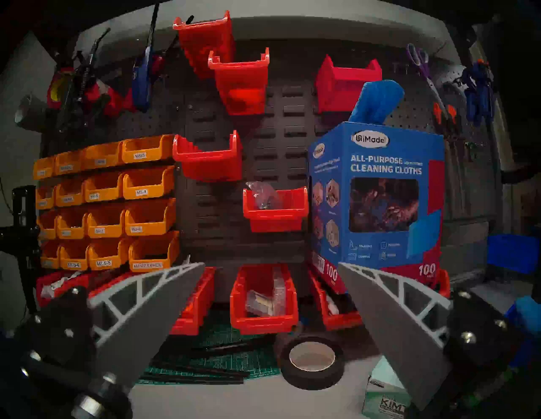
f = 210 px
Prompt: In this picture, how far from the camera is the spot at (333, 76) in centimetres?
Response: 35.2

Prompt: The spot at (297, 186) — depth in centimetres?
Response: 48.5

Prompt: Depth estimate for the spot at (292, 22), please. I need it in centimetres.
Response: 58.6

Prompt: What's the distance to the spot at (441, 195) from the camera position in centimetres?
Response: 28.7

Prompt: Which one is farther, camera-wise: the spot at (144, 206) or the spot at (344, 205)?
Response: spot at (144, 206)

Prompt: what is distance of the spot at (143, 63) to the camera
I need it in centimetres.
Response: 35.6

Prompt: Estimate the distance that separates the spot at (144, 206) and the spot at (297, 186). I need it in centimetres.
Response: 35.3

Prompt: Work out how far the spot at (143, 63) is from the spot at (292, 22). I need it in centimetres.
Response: 51.7

